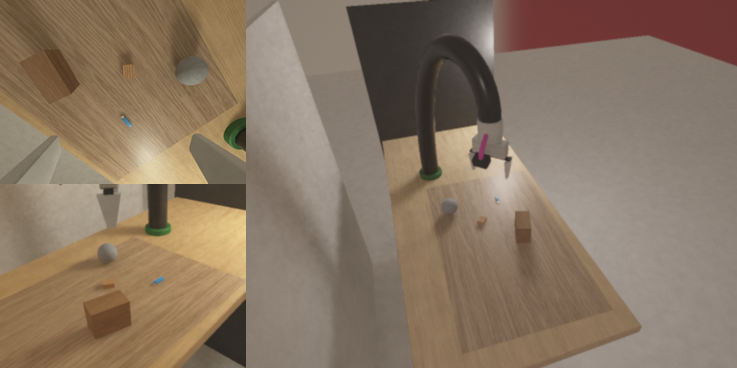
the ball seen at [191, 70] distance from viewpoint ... 23 cm
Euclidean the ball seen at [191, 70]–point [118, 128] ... 21 cm
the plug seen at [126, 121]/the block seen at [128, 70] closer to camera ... the block
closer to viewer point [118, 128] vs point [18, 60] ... point [18, 60]
